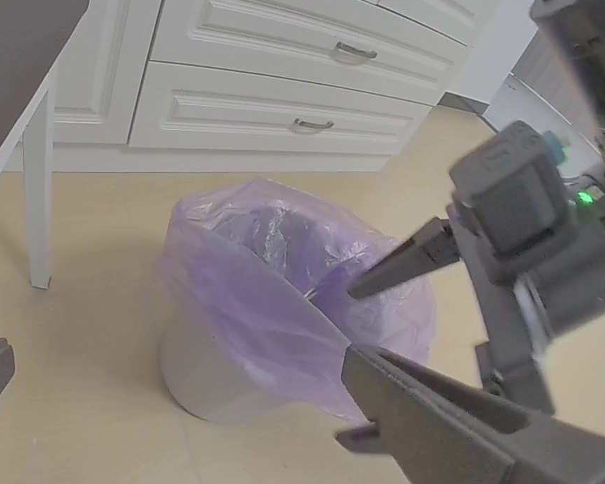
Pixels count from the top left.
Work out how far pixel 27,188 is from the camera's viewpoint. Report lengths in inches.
about 12.7 inches
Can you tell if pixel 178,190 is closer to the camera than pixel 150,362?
no
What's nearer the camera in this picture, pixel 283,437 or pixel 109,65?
pixel 109,65
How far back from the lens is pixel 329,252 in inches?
about 18.3 inches
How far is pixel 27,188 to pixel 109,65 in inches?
about 9.7 inches
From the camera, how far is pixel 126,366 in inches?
about 18.2 inches
